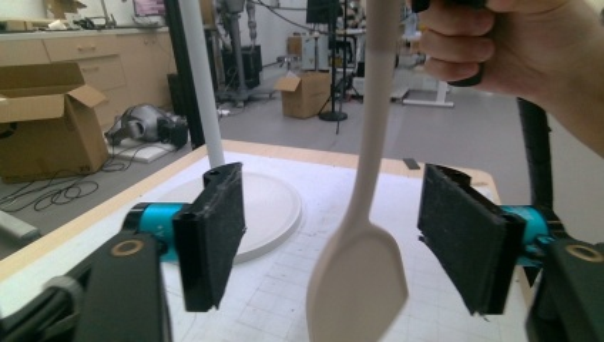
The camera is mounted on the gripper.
range to the spot at x=459, y=66 = 0.22 m.
the spot at x=230, y=83 distance from viewpoint = 3.70 m.
closer to viewer the spot at x=10, y=163 vs the spot at x=463, y=272 = The spot at x=463, y=272.
lens-to-spot at x=90, y=184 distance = 1.92 m.
